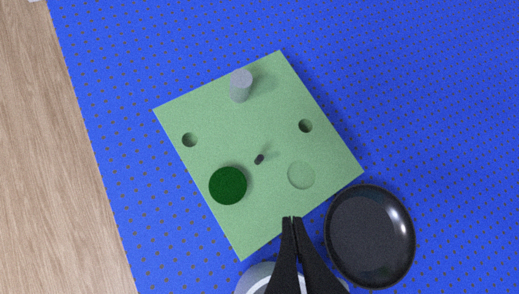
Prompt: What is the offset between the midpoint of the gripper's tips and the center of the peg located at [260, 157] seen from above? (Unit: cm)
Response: ~5.6 centimeters

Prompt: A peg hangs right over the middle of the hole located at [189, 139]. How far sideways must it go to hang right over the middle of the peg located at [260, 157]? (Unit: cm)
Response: ~7.9 centimeters

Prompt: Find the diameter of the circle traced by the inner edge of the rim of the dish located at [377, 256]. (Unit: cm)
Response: ~12.1 centimeters

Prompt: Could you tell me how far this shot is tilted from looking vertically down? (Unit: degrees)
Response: ~17°

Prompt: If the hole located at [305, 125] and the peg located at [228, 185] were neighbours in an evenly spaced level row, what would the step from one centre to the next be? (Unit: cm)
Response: ~11.8 centimeters

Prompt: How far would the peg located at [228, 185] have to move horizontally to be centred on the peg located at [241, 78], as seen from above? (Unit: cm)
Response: ~11.0 centimeters

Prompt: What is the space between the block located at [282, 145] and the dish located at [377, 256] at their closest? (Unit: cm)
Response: ~0.8 centimeters

